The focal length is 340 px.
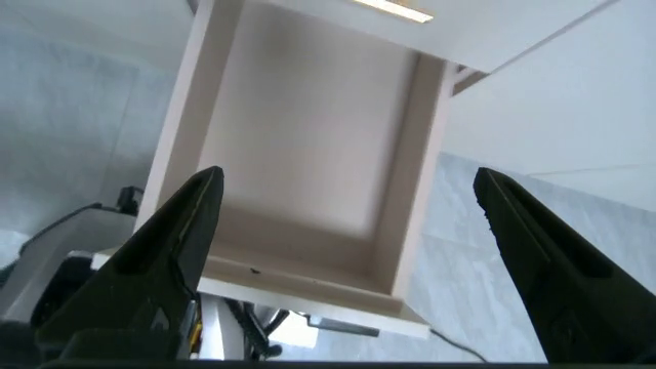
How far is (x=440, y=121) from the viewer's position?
0.45 meters

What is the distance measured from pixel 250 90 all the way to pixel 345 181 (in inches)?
8.94

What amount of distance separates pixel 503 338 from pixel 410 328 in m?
0.82

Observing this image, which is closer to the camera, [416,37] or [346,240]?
[416,37]

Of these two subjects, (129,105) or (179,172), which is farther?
(129,105)

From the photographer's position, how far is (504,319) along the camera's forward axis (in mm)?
1029

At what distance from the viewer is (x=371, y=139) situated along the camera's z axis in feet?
1.97

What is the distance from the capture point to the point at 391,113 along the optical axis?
59.8 cm

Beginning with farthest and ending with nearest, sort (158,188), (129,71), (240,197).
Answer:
(129,71)
(240,197)
(158,188)

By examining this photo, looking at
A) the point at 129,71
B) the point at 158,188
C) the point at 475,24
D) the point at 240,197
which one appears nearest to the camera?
the point at 475,24

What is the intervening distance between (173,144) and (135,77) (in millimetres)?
616

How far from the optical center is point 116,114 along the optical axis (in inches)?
35.24

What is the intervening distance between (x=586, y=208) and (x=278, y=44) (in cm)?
105.9

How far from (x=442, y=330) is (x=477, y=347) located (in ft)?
0.42

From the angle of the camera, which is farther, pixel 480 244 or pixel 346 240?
pixel 480 244

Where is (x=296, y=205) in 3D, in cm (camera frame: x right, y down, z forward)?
(-5.1, 3.7, 58.7)

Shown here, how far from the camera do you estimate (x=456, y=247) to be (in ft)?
3.29

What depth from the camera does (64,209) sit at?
0.89 metres

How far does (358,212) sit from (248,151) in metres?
0.22

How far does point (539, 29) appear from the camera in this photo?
0.897 ft

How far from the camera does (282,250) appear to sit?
1.924 feet

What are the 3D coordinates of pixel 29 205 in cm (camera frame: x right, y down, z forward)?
(-78.1, 5.5, 87.9)

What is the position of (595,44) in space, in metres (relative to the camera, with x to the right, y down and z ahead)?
(0.224, -0.117, 0.278)
